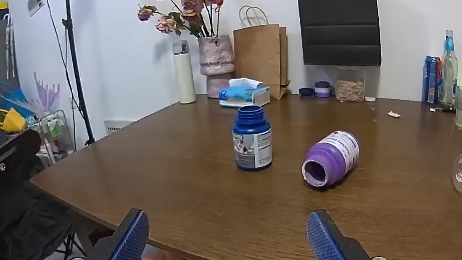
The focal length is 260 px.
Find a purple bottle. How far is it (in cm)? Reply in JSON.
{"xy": [332, 158], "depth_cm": 32.5}
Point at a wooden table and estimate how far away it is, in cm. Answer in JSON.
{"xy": [400, 234], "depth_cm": 23.6}
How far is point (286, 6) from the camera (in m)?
0.817
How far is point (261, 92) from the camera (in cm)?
77.6
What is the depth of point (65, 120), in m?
1.702
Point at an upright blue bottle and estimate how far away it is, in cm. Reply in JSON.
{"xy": [252, 136], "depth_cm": 39.7}
